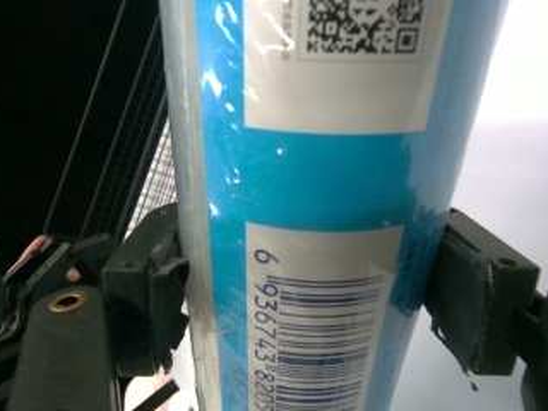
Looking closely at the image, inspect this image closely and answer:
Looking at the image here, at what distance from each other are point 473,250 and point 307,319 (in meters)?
0.04

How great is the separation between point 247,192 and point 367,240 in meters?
0.02

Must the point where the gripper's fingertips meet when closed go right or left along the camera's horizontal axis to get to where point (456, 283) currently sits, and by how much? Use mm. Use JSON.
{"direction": "right", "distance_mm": 30}

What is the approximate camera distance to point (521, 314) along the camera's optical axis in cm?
6.8

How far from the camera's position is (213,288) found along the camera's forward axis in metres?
0.07

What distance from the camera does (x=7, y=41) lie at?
868mm

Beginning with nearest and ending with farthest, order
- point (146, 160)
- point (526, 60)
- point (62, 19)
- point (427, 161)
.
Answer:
1. point (427, 161)
2. point (526, 60)
3. point (146, 160)
4. point (62, 19)

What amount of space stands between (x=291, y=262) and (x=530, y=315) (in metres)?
0.04

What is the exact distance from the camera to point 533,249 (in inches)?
6.97

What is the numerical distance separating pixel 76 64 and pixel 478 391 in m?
1.09

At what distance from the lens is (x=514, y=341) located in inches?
2.76

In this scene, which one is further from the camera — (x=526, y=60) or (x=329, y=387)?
(x=526, y=60)

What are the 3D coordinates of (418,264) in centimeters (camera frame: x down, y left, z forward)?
(1.1, -2.8, 7.3)

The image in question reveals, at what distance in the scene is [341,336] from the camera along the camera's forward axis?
0.07 m

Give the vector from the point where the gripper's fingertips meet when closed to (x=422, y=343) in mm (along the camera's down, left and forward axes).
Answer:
(70, -74, 93)

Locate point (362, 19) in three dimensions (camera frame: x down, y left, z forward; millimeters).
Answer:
(-25, -12, 49)

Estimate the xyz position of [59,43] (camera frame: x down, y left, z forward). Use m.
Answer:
(-0.410, 0.544, 0.926)

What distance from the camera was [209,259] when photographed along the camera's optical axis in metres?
0.07

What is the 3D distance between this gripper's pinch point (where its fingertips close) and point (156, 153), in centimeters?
46.9

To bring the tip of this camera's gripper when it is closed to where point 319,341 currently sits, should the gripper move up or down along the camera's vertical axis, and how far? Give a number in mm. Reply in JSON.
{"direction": "down", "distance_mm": 19}

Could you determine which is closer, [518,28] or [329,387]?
[329,387]

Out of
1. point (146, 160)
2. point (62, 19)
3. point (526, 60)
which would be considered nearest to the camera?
point (526, 60)

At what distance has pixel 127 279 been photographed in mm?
67

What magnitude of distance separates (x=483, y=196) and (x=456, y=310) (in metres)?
0.14

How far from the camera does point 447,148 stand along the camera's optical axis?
0.205ft

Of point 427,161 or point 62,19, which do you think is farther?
point 62,19

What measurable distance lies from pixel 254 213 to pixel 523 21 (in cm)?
22.6
